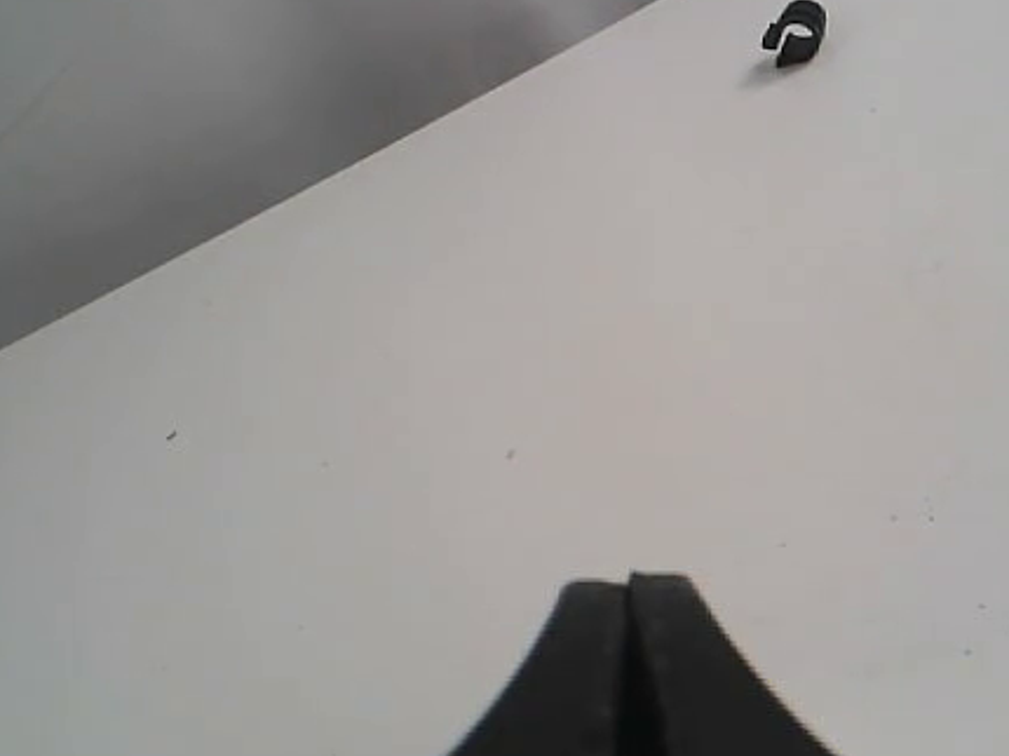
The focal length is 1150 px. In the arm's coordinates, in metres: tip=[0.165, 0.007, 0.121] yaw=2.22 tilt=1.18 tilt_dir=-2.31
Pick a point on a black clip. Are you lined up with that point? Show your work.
Black clip: at (798, 36)
Where the gripper would land, going straight down: below the picture
Gap right in the picture ≈ 0.017 m
Gap up in the picture ≈ 0.416 m
Picture right, in the arm's axes = (cos(yaw), sin(yaw)) = (cos(2.22), sin(2.22)) = (-0.605, 0.797)
Picture up, in the arm's axes = (-sin(yaw), cos(yaw)) = (-0.797, -0.605)
Move = gap right × picture right + gap up × picture up = 0.017 × (-0.605, 0.797) + 0.416 × (-0.797, -0.605) = (-0.342, -0.238) m
New position = tip + move = (0.165, 0.007) + (-0.342, -0.238) = (-0.177, -0.231) m
Distance to move = √((-0.342)² + (-0.238)²) = 0.417 m
Lined up (within 0.02 m)? 0.417 ≥ 0.02, so no
